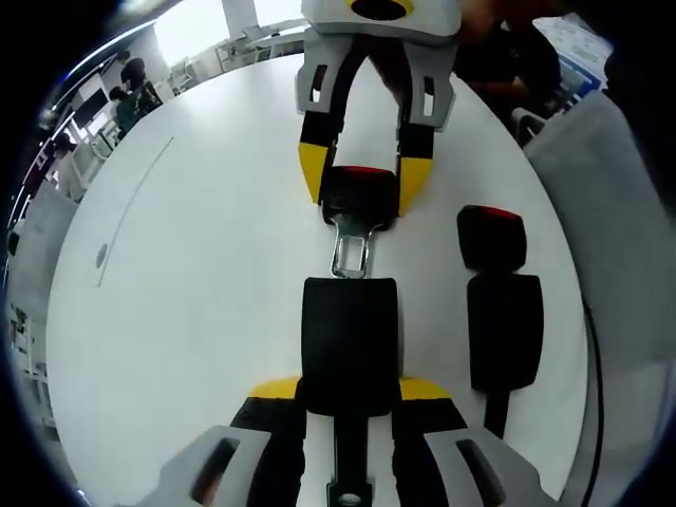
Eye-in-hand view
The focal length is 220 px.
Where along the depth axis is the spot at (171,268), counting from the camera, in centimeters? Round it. 16
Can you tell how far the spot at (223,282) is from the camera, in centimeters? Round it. 15
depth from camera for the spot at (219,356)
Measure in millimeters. 134
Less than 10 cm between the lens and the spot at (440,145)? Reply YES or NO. NO
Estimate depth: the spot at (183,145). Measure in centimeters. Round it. 24
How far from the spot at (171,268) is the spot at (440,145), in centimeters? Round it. 30
